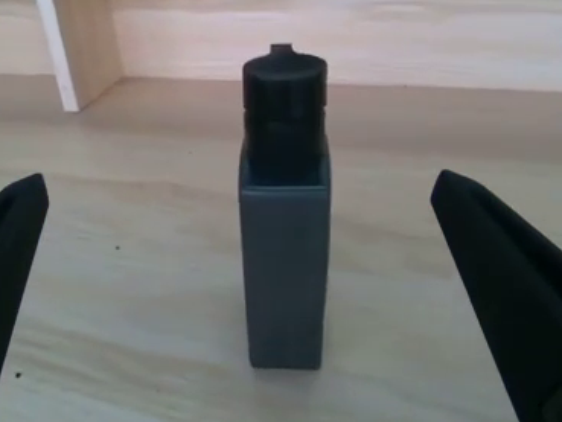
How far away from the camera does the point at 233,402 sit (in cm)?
22.6

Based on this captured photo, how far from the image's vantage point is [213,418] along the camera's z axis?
0.718 feet

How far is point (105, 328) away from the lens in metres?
0.26

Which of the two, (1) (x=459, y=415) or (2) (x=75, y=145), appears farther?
(2) (x=75, y=145)

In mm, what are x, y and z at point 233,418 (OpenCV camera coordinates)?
(-21, 90, 219)

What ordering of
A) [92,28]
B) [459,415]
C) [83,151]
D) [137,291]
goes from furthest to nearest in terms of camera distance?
1. [92,28]
2. [83,151]
3. [137,291]
4. [459,415]

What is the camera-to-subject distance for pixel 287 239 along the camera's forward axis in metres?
0.19

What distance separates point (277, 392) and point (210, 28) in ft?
1.27

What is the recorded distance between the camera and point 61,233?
32.8 centimetres

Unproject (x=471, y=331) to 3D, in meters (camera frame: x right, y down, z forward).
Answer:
(0.091, 0.059, 0.263)

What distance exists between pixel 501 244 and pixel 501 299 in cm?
1.0

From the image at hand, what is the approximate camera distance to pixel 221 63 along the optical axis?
526 millimetres

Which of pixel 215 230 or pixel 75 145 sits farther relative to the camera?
pixel 75 145

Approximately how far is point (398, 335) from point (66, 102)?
400 mm

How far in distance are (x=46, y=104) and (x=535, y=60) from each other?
0.47 metres

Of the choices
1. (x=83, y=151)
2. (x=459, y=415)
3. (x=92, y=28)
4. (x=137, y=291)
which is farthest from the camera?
(x=92, y=28)

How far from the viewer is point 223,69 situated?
52.9 centimetres

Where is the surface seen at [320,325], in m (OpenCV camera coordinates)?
(0.016, 0.049, 0.222)

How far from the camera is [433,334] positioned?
0.854 ft

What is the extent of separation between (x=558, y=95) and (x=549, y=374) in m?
0.45

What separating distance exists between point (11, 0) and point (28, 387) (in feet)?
1.61

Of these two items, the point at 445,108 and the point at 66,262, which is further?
the point at 445,108

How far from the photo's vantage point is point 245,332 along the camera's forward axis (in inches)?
10.21
